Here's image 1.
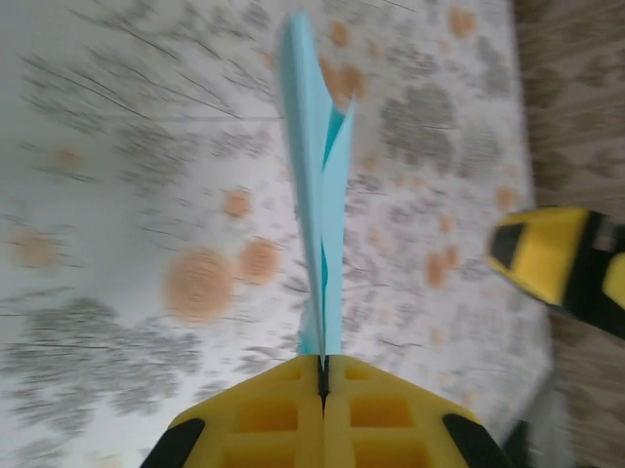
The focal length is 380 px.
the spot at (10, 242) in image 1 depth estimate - 15.3 cm
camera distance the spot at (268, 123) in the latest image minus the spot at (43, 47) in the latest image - 8.6 cm
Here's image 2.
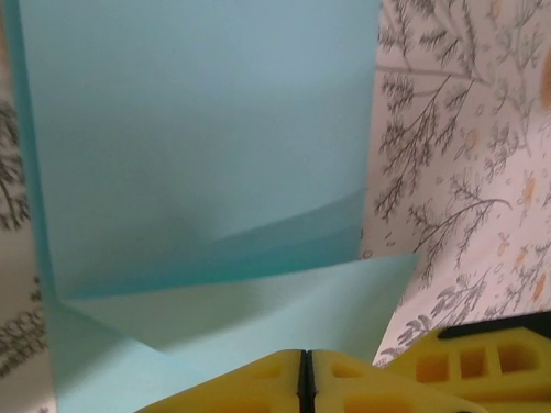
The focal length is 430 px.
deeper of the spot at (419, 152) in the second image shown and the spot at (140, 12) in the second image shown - the spot at (419, 152) in the second image shown
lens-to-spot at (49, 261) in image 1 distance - 16.2 cm
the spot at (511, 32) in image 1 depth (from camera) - 60.7 cm
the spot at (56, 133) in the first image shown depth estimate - 16.6 cm
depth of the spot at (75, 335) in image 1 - 16.8 cm
